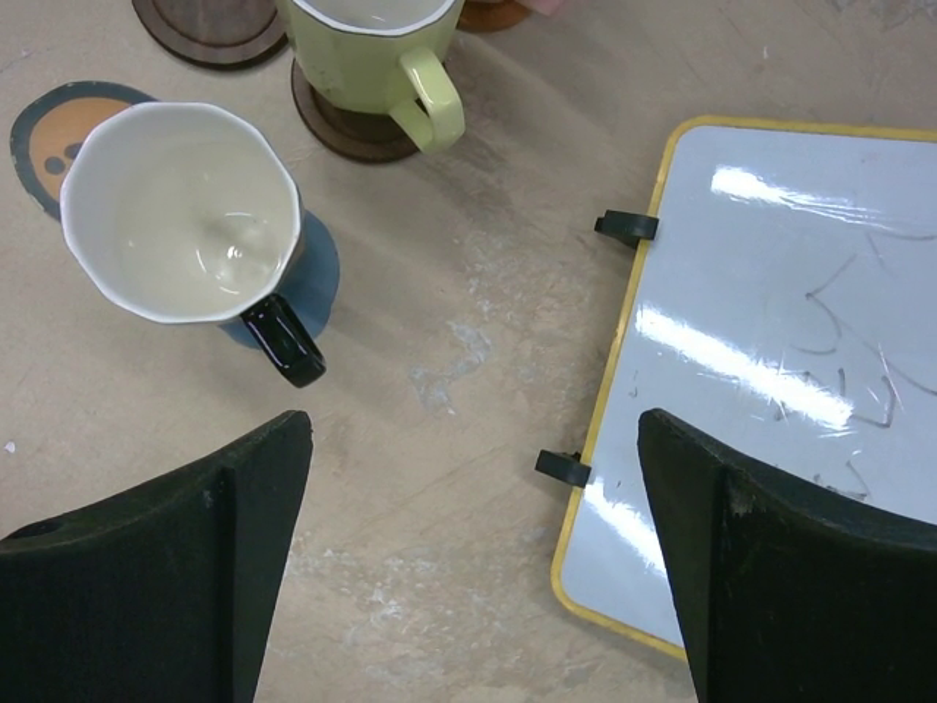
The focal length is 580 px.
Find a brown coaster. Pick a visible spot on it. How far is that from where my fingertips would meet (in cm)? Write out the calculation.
Where the fingertips would meet: at (473, 420), depth: about 15.0 cm
Brown coaster: at (362, 138), depth: about 32.9 cm
Forward = object depth - fingertip depth = 32.9 - 15.0 = 17.9 cm
Right of the fingertips: about -6.5 cm
Down from the fingertips: about -14.3 cm
Straight-line distance = sqrt(forward^2 + right^2 + down^2) = sqrt(17.9^2 + (-6.5)^2 + (-14.3)^2) = 23.8 cm
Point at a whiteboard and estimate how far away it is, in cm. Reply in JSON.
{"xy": [782, 318], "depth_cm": 30.7}
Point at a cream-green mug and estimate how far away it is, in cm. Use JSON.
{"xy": [372, 54], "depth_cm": 23.4}
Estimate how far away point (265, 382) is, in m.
0.328
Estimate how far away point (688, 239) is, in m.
0.331
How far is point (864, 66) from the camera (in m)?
0.398
